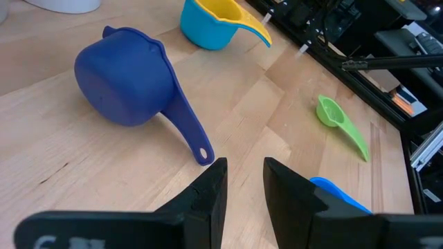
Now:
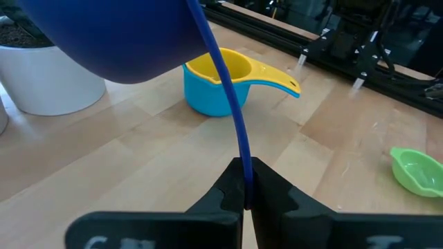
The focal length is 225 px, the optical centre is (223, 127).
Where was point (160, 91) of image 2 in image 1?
[155, 15]
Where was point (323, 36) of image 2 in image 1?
[284, 1]
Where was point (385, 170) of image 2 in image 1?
[312, 109]
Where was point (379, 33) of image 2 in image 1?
[325, 12]
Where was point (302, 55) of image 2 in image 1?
[268, 14]
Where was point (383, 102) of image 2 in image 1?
[316, 66]
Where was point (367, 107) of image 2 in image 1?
[306, 67]
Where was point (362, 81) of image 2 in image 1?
[307, 47]
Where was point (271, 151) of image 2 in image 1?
[245, 83]
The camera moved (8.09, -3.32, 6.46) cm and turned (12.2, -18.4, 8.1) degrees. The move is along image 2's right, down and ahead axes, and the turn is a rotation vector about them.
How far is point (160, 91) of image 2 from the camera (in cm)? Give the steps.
Same point in image 1: (155, 15)
Lens distortion: small
Corrected for the turn = (155, 15) rotated by (-12.2, 18.4, -8.1) degrees = (221, 78)
Parallax in x = 221 - 160 = 61 px
Pixels from centre = 221 - 223 = -2 px
Depth = (focal length * move right - pixels from centre * move ahead) / parallax = (225 * 8.09 - (-2) * 6.46) / 61 = (1820.25 - (-12.92)) / 61 = 1833.17 / 61 = 30.1 cm
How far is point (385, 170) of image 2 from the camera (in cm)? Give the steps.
Same point in image 1: (312, 109)
Lens distortion: small
Corrected for the turn = (312, 109) rotated by (-12.2, 18.4, -8.1) degrees = (411, 138)
Parallax in y = 138 - 170 = -32 px
Pixels from centre = 138 - 127 = 11 px
Depth = (focal length * move down - pixels from centre * move ahead) / parallax = (225 * (-3.32) - 11 * 6.46) / (-32) = (-747 - 71.06) / (-32) = -818.06 / (-32) = 25.6 cm
